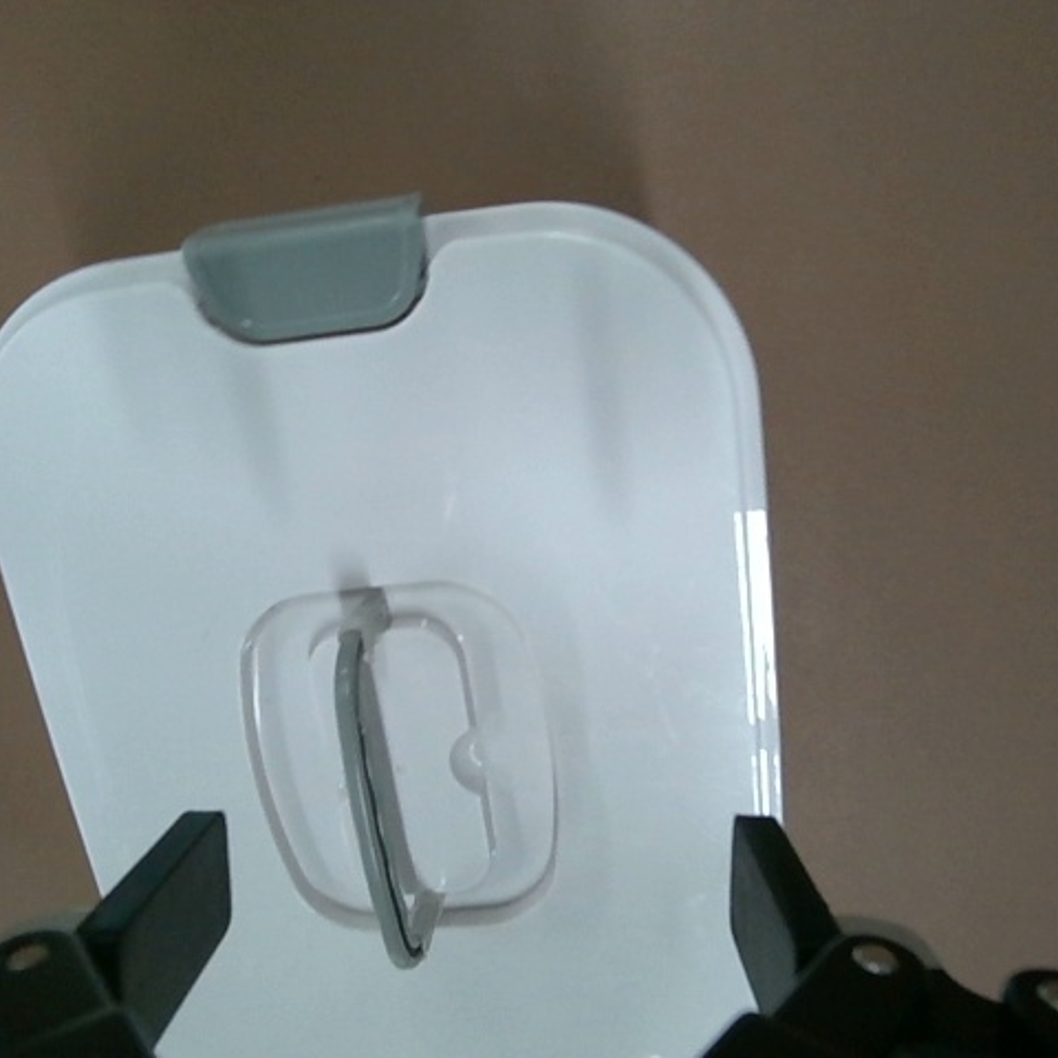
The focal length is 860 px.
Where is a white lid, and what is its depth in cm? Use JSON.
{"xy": [569, 417], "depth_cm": 23.8}
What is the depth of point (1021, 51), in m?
0.324
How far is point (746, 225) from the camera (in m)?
0.350
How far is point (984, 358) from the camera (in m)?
0.355
